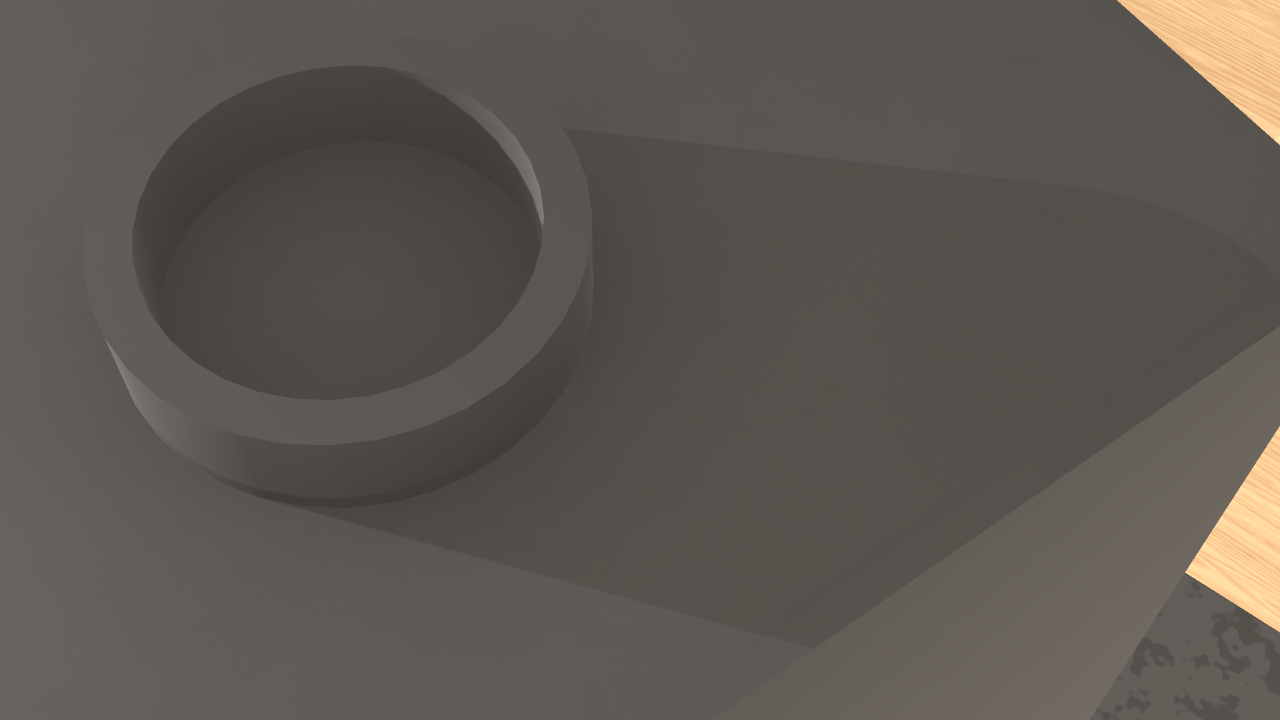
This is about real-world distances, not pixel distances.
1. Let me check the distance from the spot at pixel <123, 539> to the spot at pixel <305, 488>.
My estimate is 3.5 cm.
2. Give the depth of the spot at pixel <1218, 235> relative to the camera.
Estimated at 36.6 cm.
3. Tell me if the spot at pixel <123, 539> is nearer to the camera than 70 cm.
Yes.
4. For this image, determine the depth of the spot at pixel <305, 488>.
Roughly 32.5 cm from the viewpoint.
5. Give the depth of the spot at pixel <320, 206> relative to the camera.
That's 36.7 cm.
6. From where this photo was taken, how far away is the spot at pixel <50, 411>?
Depth: 34.1 cm.
